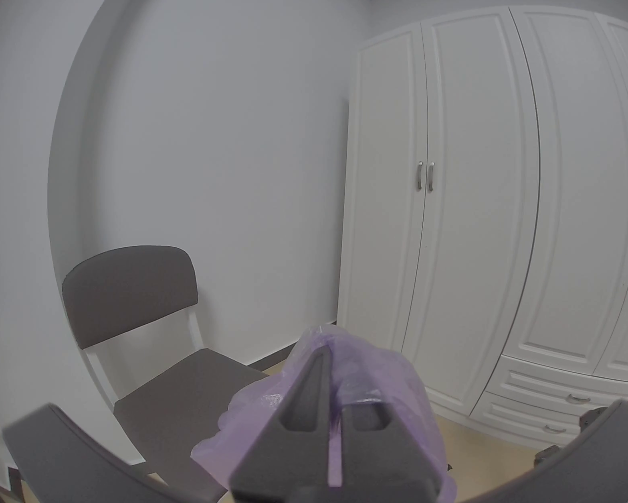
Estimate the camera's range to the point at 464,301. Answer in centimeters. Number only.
64.0
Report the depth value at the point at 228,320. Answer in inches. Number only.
35.9
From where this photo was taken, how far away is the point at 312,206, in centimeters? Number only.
114.4
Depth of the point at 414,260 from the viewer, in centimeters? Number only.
77.4
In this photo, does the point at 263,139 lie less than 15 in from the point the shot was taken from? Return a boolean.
False
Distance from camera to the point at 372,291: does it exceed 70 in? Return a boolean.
False
